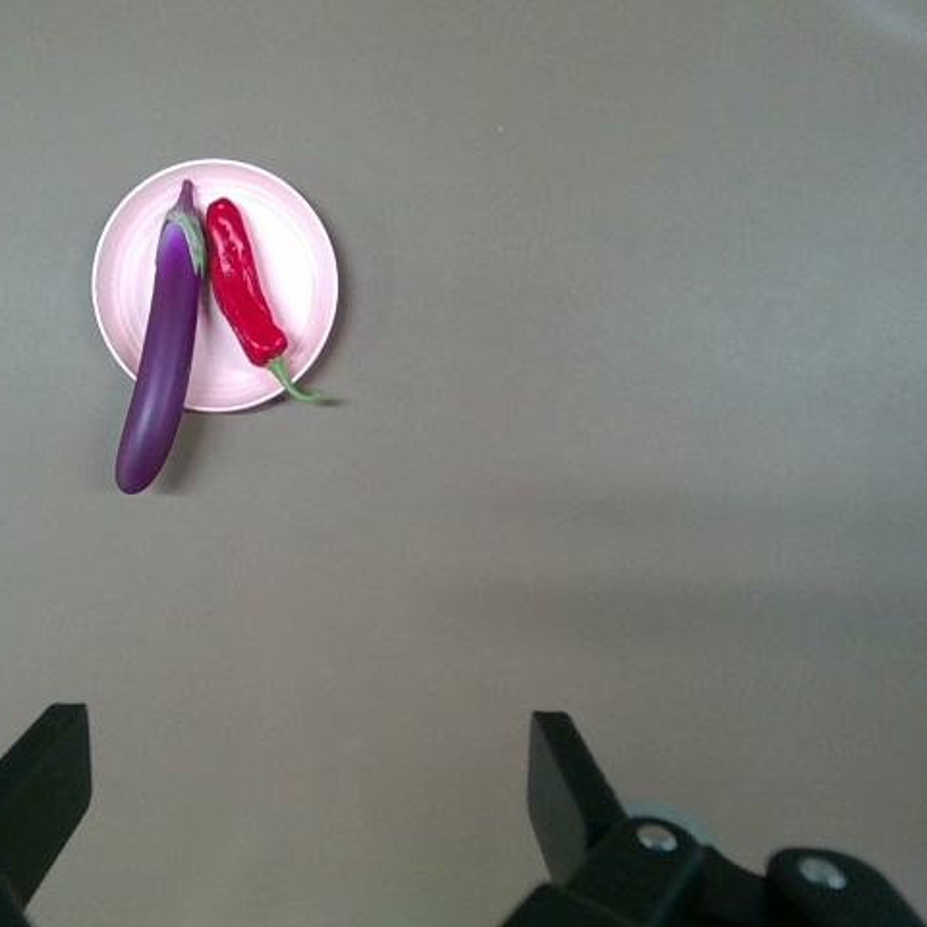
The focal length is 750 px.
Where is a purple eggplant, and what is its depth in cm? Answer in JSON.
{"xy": [155, 406], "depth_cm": 56.9}
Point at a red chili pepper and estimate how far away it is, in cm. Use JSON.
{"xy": [232, 269], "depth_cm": 59.0}
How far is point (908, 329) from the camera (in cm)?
60.2
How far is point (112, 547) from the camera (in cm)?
64.7
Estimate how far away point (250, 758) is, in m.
0.66
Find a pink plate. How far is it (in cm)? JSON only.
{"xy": [294, 250], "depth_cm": 61.2}
